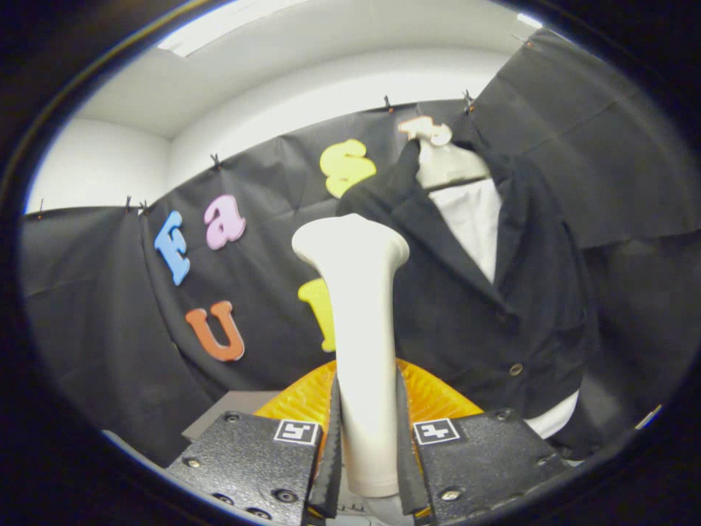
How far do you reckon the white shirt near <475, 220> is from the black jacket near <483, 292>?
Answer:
Just about 12.6 centimeters.
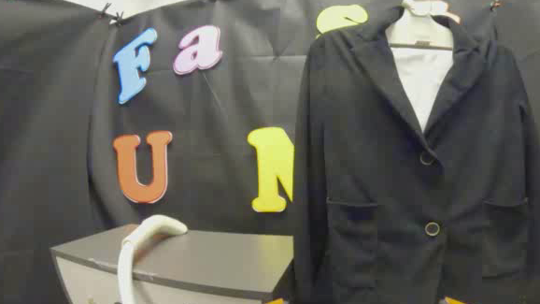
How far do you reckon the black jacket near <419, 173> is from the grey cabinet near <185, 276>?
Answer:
Just about 41.1 centimeters.
